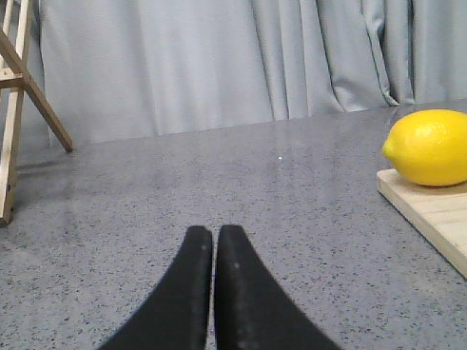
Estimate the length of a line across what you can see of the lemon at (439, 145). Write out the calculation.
True size ≈ 6.4 cm
Edge pixels: (439, 109), (439, 186)
Apparent size = 186 - 109 = 77 px
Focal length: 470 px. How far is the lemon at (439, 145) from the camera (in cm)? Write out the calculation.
Distance from the camera = focal length · true size / apparent size = 470 · 6.4 / 77 = 39.1 cm
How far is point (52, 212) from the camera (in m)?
0.51
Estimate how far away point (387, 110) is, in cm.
75.2
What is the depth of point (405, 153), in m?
0.38
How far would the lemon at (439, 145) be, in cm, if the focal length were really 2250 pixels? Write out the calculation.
Distance from the camera = focal length · true size / apparent size = 2250 · 6.4 / 77 = 187.0 cm
